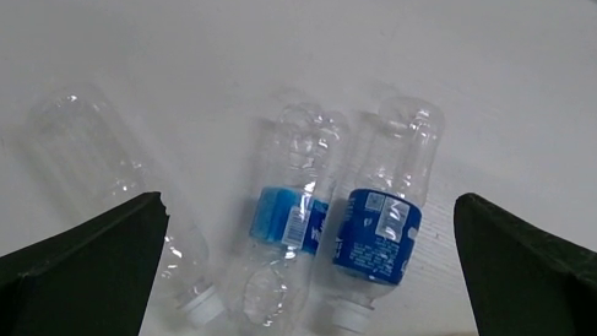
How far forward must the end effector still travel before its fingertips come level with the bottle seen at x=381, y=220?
roughly 12.2 cm
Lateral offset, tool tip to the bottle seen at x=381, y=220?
5.1 cm to the right
